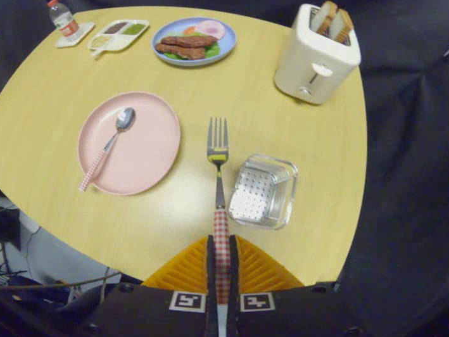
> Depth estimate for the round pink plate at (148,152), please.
335 mm
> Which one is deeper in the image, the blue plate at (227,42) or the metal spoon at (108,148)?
the blue plate
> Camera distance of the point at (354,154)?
375 mm
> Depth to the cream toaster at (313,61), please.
271 mm
